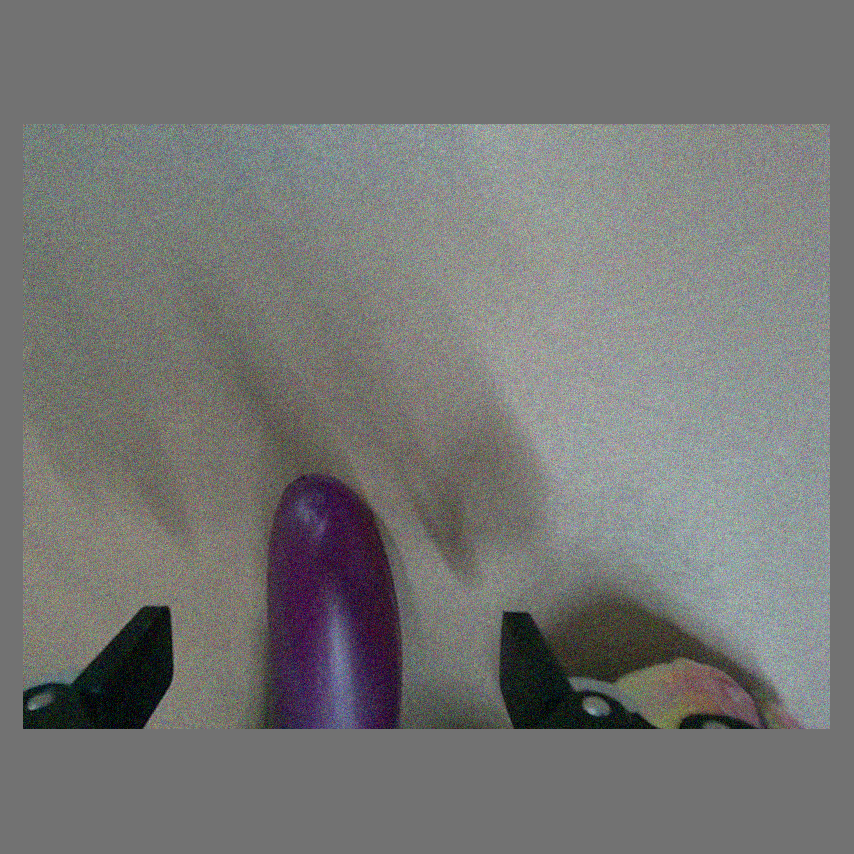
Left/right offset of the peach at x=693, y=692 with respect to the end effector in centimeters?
right 9.4 centimeters

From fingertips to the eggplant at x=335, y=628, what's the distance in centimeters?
2.4 centimeters

